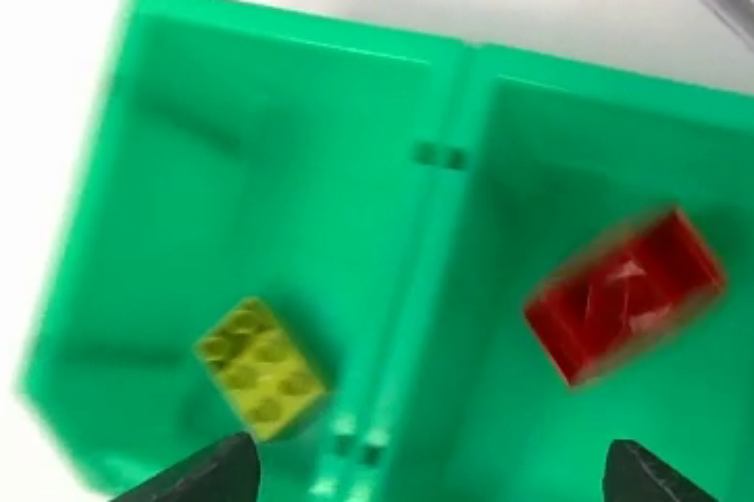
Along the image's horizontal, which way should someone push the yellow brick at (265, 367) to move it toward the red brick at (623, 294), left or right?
right
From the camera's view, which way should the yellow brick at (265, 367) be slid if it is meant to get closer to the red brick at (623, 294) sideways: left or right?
right
